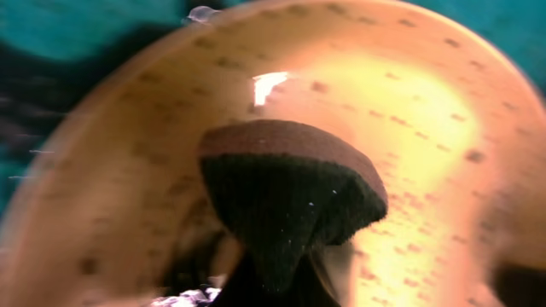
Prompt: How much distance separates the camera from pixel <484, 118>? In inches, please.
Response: Depth: 4.1 inches.

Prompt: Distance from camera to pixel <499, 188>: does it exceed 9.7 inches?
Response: No

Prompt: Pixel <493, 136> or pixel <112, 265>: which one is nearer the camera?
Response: The closer one is pixel <112, 265>.

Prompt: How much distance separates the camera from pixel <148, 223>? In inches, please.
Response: I'd say 3.4 inches.

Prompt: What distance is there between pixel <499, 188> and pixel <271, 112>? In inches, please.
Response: It comes to 3.9 inches.

